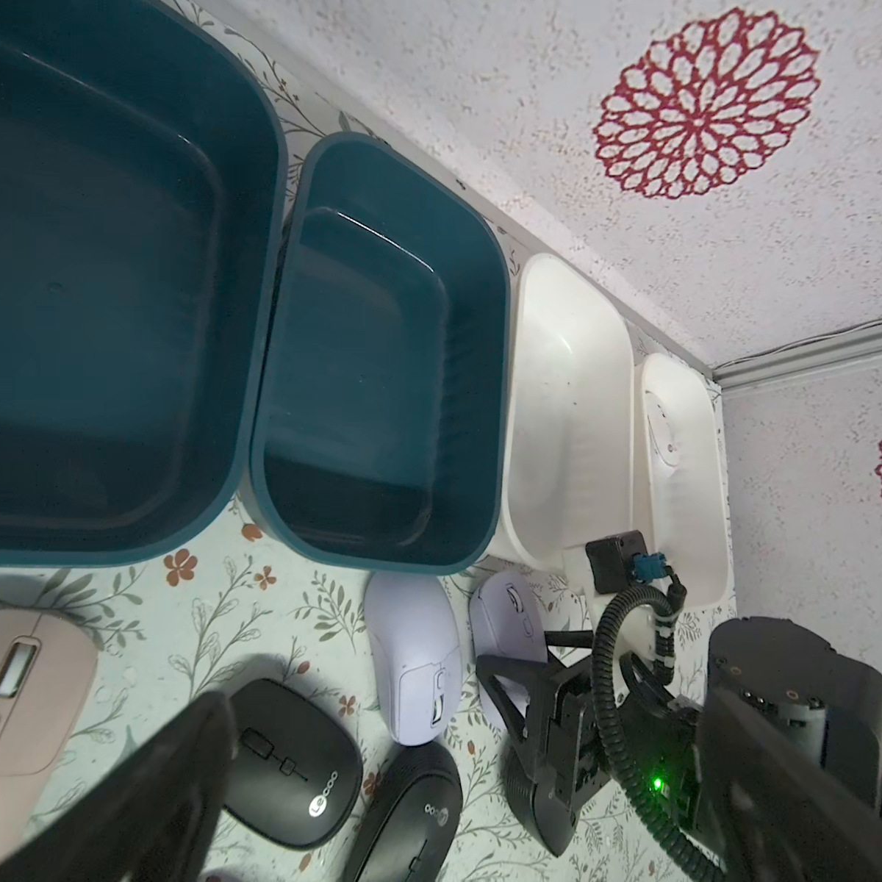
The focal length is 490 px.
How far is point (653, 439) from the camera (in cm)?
57.2
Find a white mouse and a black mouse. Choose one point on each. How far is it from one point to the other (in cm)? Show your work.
White mouse: at (411, 622), depth ≈ 31.3 cm
Black mouse: at (411, 819), depth ≈ 29.5 cm
Gap across the image ≈ 10.4 cm
Depth gap = 31.3 - 29.5 = 1.8 cm
Distance = sqrt(gap across the image^2 + depth gap^2) = sqrt(10.4^2 + 1.8^2) = 10.6 cm
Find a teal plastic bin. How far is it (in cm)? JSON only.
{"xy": [381, 409], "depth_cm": 36.1}
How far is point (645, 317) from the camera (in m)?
0.684
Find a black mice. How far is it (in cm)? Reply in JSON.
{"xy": [298, 769], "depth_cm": 25.6}
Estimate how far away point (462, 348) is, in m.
0.393
